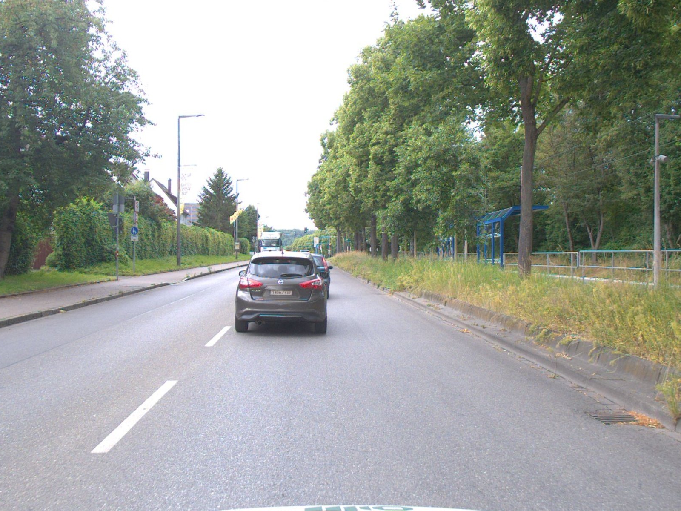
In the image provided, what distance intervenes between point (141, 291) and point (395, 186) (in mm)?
13488

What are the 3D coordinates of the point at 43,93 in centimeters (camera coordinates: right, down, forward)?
(-945, -492, 2164)

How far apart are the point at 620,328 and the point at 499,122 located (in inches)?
455

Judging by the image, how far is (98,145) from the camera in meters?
25.7

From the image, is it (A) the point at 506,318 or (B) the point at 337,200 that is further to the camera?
(B) the point at 337,200

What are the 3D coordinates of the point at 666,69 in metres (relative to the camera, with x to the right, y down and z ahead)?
(4.62, -2.51, 9.83)

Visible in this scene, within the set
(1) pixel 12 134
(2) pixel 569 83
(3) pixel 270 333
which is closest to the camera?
(2) pixel 569 83

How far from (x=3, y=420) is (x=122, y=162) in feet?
76.7

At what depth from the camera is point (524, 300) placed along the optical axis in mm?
13294

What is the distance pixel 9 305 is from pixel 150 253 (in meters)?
31.0

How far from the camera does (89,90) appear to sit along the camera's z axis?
77.0 ft

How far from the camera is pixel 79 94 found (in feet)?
77.3

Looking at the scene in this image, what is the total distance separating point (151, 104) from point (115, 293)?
26.3 feet

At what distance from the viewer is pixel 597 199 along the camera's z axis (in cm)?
4720

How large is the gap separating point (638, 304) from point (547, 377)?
4.69 feet

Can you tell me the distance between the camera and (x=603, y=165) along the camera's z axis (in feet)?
145

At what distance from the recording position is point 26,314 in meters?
16.3

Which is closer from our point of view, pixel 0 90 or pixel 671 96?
pixel 671 96

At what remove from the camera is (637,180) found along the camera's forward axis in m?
37.5

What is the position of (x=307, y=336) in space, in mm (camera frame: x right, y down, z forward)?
(-624, 1456, 12962)

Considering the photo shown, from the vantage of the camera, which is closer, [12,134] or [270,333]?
[270,333]

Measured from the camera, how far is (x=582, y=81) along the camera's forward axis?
12365 millimetres

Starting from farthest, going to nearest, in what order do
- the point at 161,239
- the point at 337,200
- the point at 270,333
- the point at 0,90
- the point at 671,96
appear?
the point at 337,200, the point at 161,239, the point at 0,90, the point at 270,333, the point at 671,96
